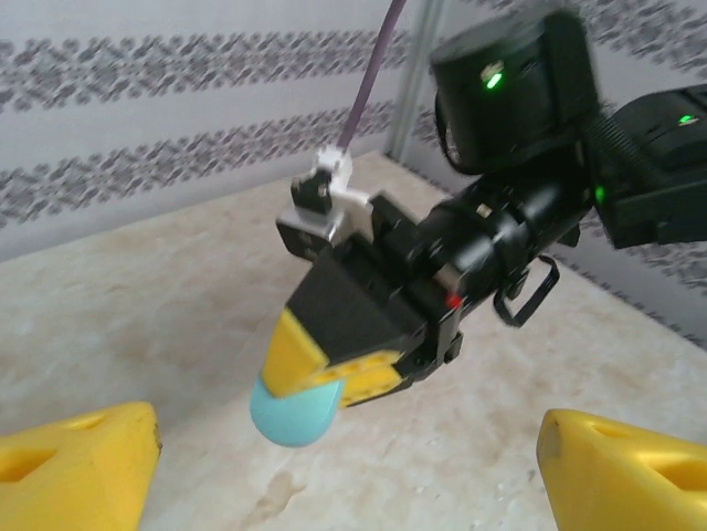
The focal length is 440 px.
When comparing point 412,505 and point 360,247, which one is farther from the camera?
point 412,505

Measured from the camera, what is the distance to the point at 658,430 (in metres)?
0.50

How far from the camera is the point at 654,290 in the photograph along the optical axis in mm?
710

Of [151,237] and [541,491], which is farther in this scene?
[151,237]

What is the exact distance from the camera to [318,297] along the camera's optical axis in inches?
7.92

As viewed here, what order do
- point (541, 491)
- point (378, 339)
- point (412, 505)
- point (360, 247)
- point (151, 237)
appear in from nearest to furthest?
1. point (378, 339)
2. point (360, 247)
3. point (412, 505)
4. point (541, 491)
5. point (151, 237)

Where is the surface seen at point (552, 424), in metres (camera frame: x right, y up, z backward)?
(0.042, -0.032, -0.088)

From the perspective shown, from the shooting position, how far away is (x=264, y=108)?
68.9cm

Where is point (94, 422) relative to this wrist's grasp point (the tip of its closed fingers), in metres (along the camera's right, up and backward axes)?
(-0.049, 0.005, 0.012)

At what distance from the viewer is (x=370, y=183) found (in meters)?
0.83

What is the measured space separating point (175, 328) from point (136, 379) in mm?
74

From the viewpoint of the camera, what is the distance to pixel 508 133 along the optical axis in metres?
0.21

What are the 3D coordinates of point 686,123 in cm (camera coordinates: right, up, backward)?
(16.1, 6.9, -20.4)

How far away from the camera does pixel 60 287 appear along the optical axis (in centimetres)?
50.7

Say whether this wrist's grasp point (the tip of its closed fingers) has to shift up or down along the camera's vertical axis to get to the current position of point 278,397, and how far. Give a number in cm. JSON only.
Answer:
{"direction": "down", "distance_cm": 2.6}

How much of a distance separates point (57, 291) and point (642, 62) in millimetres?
834

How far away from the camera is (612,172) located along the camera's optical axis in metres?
0.21

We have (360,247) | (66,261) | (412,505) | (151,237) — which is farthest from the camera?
(151,237)

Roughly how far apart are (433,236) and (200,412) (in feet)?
1.07

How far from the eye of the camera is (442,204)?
0.24m

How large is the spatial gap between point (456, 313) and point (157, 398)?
34.3 cm

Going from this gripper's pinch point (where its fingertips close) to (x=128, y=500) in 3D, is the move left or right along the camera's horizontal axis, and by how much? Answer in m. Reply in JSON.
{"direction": "left", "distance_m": 0.043}

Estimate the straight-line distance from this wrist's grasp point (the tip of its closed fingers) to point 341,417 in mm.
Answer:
368

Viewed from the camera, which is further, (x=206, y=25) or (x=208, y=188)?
(x=208, y=188)

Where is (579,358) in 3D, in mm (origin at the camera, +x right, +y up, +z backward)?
(306, -118, -566)

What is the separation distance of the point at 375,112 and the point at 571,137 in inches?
28.06

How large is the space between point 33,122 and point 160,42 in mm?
173
